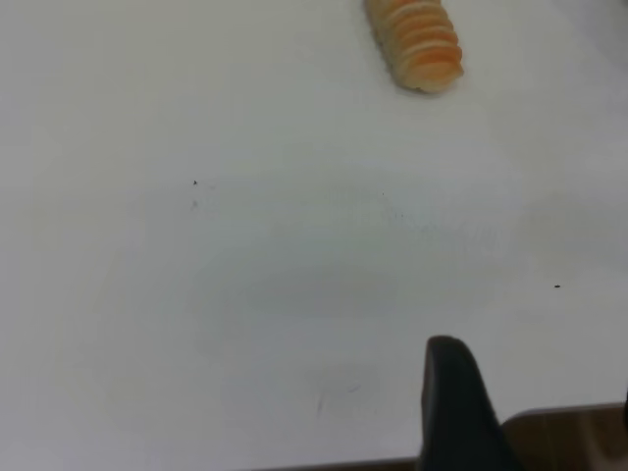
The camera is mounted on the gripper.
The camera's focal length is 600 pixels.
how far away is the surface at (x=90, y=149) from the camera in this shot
It's about 52.7 cm away.
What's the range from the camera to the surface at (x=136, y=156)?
Its depth is about 52.2 cm.
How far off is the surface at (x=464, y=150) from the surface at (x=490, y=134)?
Roughly 2.8 cm.
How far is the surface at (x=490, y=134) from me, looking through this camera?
The depth is 52.4 cm.
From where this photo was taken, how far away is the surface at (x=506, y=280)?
Looks like 46.3 cm.
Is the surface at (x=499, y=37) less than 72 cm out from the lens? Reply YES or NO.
YES
